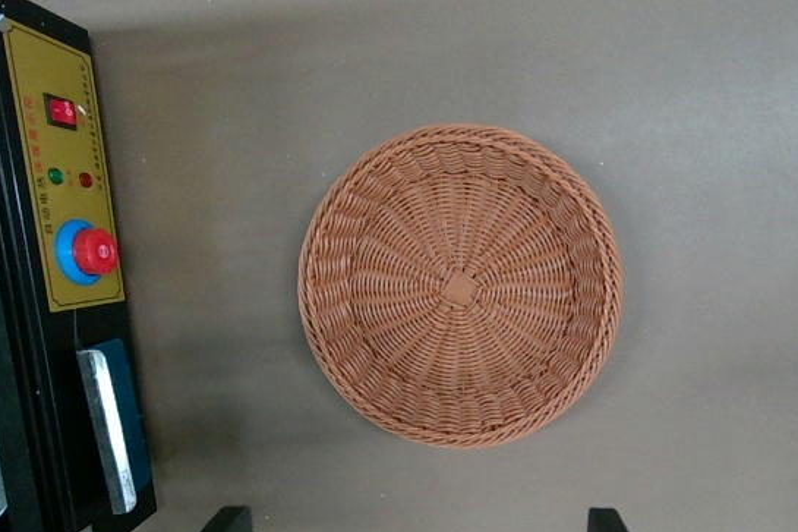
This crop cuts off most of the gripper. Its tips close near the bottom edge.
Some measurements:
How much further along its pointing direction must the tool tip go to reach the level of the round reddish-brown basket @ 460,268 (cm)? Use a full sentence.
Counting only the direction the gripper points, the round reddish-brown basket @ 460,268 is ahead of the jaw tips by 40.0 centimeters.

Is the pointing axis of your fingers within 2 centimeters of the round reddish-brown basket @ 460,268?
no

